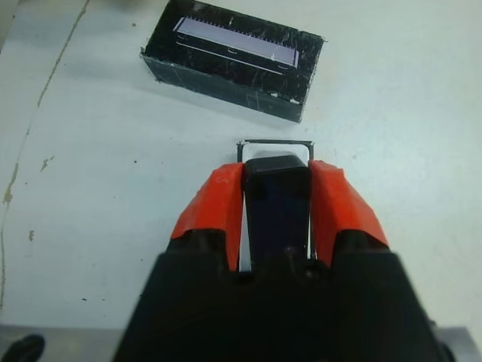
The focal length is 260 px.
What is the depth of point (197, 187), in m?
0.18
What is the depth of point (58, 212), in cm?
17.2
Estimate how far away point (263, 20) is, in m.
0.18
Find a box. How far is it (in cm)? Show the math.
Position in the image: (240, 59)
Edge pixels: (153, 34), (311, 80)
Apparent size = sqrt((311 - 153)**2 + (80 - 34)**2) = 165 px
Physical size ~ 10.7 cm
Distance = focal length * physical size / apparent size = 260 * 10.7 / 165 = 16.9 cm
